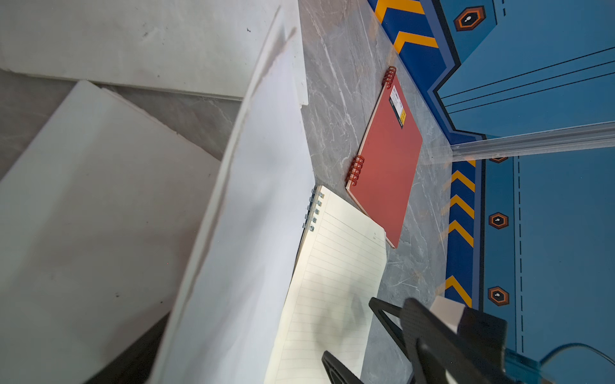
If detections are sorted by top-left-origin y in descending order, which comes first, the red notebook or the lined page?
the lined page

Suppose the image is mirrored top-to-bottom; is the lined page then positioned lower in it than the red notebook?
no

